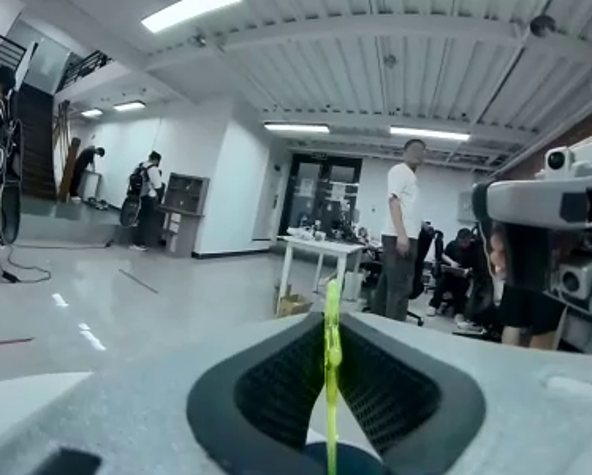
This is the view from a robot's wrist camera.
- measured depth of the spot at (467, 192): 390.2 cm
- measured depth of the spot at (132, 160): 460.0 cm
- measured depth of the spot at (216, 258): 414.1 cm
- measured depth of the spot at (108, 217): 422.6 cm
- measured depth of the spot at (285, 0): 159.3 cm
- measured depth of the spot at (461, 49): 163.5 cm
